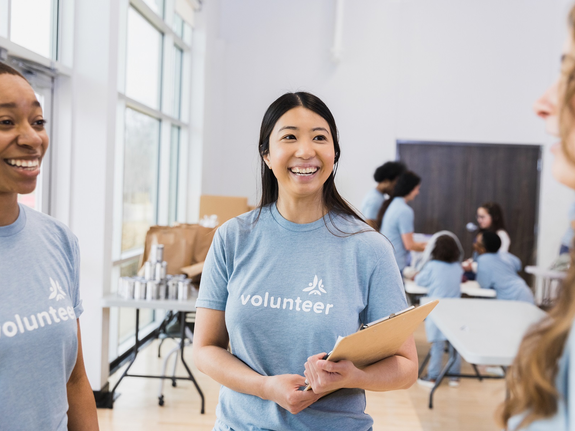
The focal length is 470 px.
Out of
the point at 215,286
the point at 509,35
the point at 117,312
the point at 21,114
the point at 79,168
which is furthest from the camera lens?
the point at 509,35

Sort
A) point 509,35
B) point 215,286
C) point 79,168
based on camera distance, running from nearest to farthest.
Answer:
point 215,286 < point 79,168 < point 509,35

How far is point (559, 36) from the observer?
6.12m

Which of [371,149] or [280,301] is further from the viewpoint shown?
[371,149]

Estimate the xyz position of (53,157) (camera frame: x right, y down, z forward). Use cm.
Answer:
(-149, -37, 305)

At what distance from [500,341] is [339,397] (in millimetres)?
1596

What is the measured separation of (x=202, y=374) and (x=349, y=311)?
10.3ft

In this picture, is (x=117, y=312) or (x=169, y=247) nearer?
(x=169, y=247)

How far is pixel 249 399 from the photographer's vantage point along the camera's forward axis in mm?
1171

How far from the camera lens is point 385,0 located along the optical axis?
6279 millimetres

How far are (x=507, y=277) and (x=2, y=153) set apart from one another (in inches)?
160

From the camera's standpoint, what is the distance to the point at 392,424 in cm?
311

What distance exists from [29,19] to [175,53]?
264 centimetres

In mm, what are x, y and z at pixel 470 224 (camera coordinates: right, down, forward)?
(2487, 124, 6317)

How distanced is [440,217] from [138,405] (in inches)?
183

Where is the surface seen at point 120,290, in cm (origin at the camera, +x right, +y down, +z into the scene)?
(-112, 50, 320)

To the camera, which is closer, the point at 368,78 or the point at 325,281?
the point at 325,281

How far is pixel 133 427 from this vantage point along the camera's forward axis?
2.94 m

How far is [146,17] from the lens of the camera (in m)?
4.42

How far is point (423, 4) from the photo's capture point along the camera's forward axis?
20.6ft

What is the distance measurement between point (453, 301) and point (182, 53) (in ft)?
13.4

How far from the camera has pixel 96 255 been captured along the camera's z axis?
124 inches

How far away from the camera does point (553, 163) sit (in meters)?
0.55
